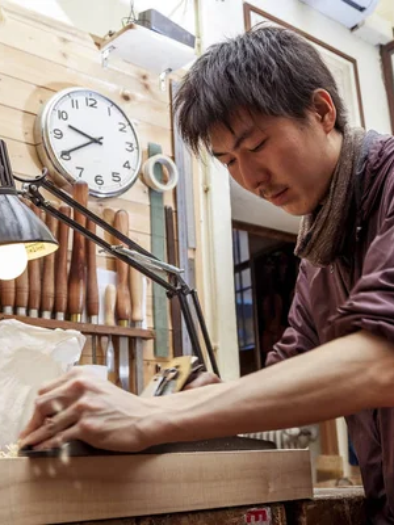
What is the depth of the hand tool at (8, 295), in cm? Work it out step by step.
Edges: (7, 280), (7, 314)
Physical size parallel to the image plane: about 12.5 cm
Size in the image = 314 - 280 = 34 px
Focal length: about 670 px
Depth = focal length * physical size / size in the image = 670 * 12.5 / 34 = 246.3 cm
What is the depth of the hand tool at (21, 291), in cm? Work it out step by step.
Edges: (24, 271), (24, 315)
Physical size parallel to the image plane: about 16.6 cm
Size in the image = 315 - 271 = 44 px
Depth = focal length * physical size / size in the image = 670 * 16.6 / 44 = 252.8 cm
